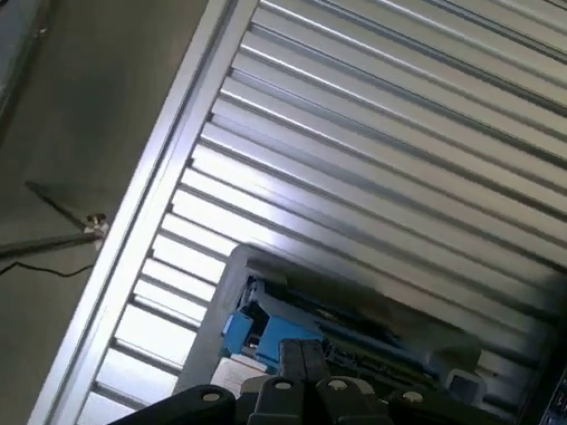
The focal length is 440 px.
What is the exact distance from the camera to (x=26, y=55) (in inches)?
41.09

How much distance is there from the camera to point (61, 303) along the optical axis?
3.815 feet

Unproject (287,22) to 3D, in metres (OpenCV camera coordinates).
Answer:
(0.003, -0.154, 0.357)

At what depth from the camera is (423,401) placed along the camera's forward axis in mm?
101

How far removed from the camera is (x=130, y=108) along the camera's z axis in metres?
1.158

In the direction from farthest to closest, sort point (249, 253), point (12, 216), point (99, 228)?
point (12, 216), point (99, 228), point (249, 253)

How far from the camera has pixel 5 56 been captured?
3.313ft

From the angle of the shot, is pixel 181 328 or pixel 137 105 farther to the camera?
pixel 137 105

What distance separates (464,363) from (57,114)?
1.165 m

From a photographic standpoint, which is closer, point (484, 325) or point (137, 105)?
point (484, 325)

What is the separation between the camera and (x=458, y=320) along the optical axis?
360mm

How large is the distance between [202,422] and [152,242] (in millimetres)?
276

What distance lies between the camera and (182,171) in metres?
0.353

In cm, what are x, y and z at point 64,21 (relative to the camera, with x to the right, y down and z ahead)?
(-59.1, -51.5, 115.9)

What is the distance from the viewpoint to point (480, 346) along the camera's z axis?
36.1cm

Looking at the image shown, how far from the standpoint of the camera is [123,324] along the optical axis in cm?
35.0

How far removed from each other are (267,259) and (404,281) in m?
0.113

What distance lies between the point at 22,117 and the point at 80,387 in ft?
3.439

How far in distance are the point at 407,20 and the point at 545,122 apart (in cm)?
13.8

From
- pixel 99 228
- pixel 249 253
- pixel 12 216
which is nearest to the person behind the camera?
pixel 249 253

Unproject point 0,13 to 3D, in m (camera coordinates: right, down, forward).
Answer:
(-0.666, -0.468, 1.004)

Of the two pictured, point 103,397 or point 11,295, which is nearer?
point 103,397

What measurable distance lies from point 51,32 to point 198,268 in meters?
1.112
